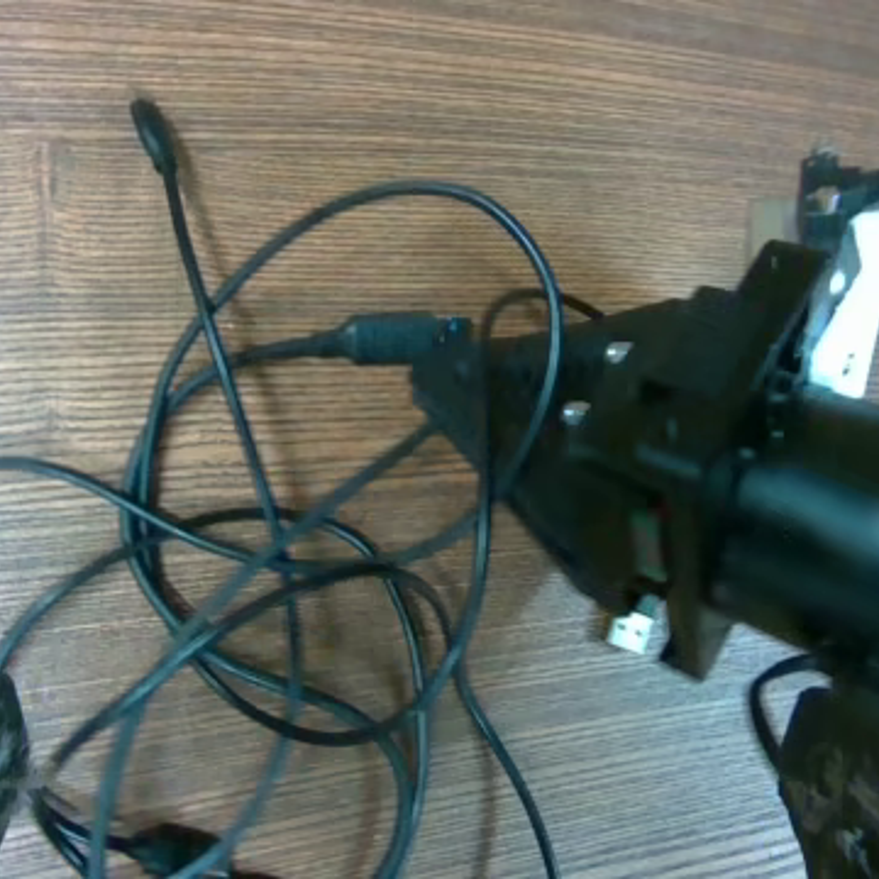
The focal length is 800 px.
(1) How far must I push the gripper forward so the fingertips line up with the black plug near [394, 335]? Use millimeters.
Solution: 156
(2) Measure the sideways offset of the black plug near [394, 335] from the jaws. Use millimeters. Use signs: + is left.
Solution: 6
